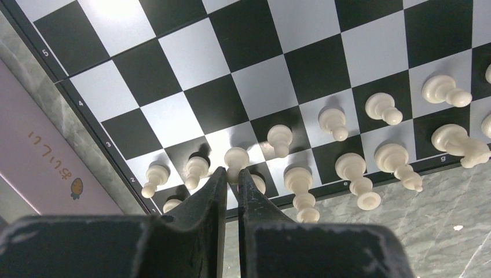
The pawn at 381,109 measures 2.2 cm across.
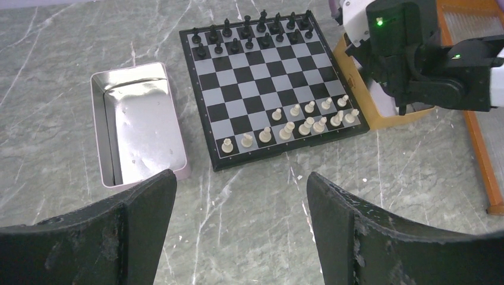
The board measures 27.9 cm across.
